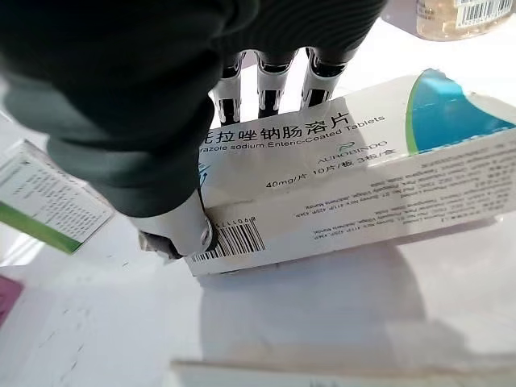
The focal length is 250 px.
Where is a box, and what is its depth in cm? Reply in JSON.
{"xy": [407, 156], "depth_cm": 7.3}
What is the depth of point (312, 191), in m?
0.080
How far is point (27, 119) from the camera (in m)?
0.041
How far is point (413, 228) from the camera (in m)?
0.082
